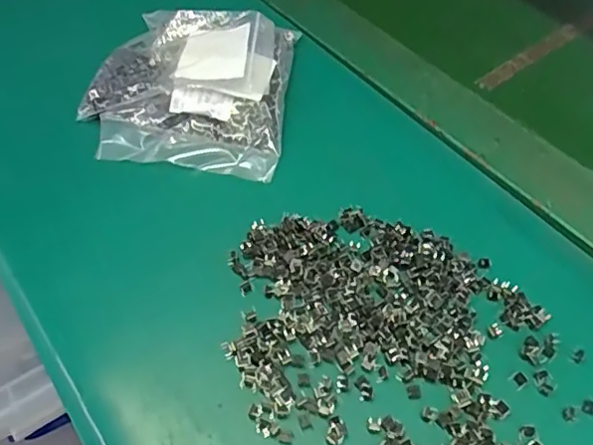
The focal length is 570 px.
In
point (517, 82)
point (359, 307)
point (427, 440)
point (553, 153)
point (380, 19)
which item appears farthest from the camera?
point (380, 19)

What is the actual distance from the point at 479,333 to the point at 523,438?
0.059 meters

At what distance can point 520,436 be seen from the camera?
288mm

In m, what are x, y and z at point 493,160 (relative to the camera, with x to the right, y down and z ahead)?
(0.137, -0.043, 0.404)

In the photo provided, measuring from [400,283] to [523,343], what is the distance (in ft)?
0.245

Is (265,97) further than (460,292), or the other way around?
(265,97)

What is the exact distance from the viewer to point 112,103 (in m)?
0.417

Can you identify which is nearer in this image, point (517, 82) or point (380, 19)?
point (517, 82)

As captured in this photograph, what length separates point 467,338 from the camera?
31.9 centimetres

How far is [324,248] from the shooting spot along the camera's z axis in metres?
0.354

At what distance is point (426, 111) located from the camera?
435 millimetres

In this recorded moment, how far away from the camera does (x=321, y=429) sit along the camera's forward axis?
290 mm

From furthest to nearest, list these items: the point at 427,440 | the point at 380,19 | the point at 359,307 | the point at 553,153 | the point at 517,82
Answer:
the point at 380,19
the point at 517,82
the point at 553,153
the point at 359,307
the point at 427,440

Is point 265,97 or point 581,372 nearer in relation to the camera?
point 581,372

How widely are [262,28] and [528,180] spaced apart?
0.229 m

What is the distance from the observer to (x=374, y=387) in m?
0.305

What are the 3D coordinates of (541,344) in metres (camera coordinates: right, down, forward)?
(0.136, 0.068, 0.320)

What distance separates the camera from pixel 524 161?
1.321ft

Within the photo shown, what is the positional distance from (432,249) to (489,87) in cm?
18.8

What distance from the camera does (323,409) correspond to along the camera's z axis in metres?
0.294

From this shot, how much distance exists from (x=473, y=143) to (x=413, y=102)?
0.060 m

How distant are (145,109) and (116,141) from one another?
0.031 meters

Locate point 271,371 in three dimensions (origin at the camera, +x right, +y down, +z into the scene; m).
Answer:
(-0.014, 0.080, 0.306)
